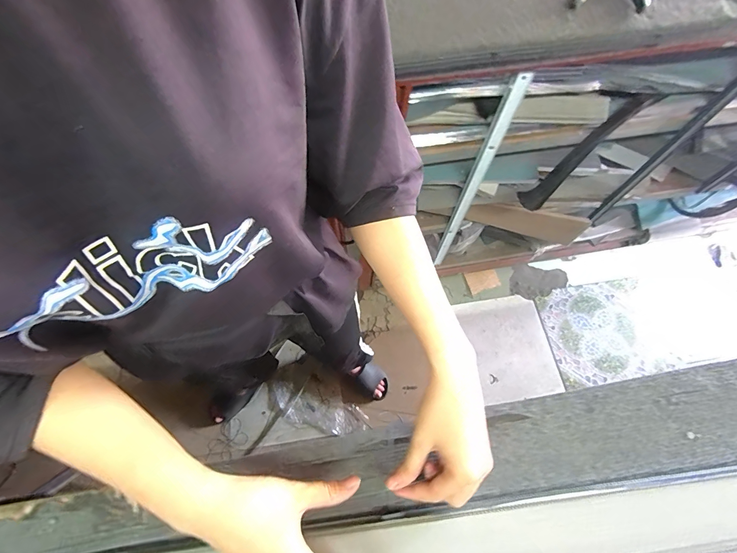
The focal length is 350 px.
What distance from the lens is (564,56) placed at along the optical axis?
0.53m

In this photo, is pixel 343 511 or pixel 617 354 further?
pixel 617 354

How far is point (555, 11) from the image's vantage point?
509mm

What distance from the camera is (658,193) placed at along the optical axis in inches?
44.87

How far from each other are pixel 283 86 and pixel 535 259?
145.7 centimetres

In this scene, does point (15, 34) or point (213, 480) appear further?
point (213, 480)

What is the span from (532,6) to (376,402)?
47.92 inches

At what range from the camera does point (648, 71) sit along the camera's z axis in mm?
669

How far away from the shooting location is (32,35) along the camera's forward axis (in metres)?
0.13

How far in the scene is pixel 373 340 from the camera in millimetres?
1459

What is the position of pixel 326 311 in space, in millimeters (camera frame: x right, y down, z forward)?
(-59, 48, 488)

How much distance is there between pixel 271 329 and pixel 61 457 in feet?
0.69

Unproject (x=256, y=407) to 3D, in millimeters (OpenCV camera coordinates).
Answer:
(-434, 509, 1351)

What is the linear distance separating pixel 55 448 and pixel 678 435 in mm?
611

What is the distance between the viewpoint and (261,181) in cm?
20.5

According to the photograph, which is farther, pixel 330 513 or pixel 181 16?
pixel 330 513

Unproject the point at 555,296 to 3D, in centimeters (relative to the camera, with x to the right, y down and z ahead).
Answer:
(82.4, 8.8, 153.5)

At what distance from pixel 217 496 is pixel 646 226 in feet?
5.92

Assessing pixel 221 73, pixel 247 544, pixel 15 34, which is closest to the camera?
pixel 15 34

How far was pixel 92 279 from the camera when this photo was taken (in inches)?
8.52

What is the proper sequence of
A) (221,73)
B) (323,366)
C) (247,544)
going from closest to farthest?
(221,73), (247,544), (323,366)

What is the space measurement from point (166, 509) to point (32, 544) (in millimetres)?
200

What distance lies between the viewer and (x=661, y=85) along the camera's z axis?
716mm
